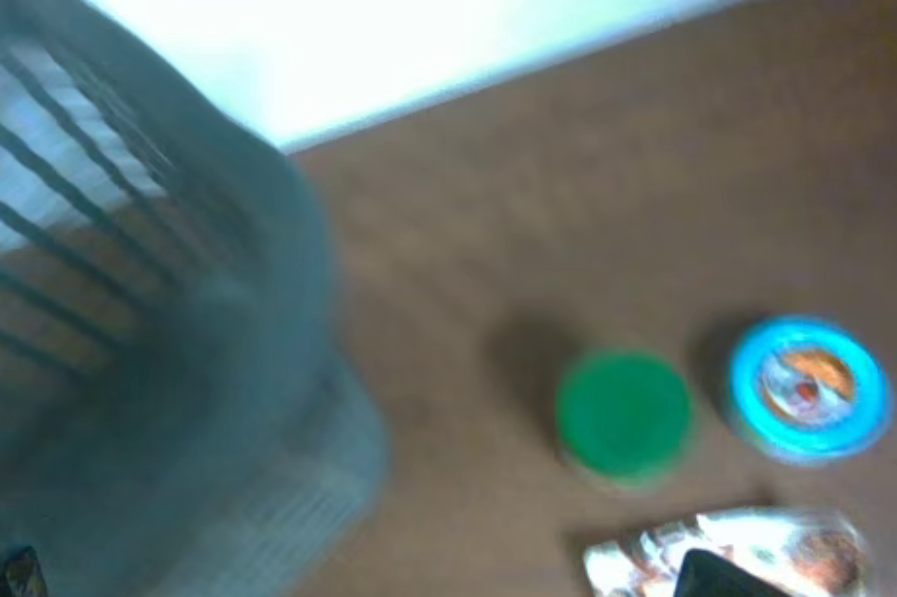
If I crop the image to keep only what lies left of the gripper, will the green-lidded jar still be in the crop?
No.
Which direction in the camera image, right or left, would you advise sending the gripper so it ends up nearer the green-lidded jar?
Right.
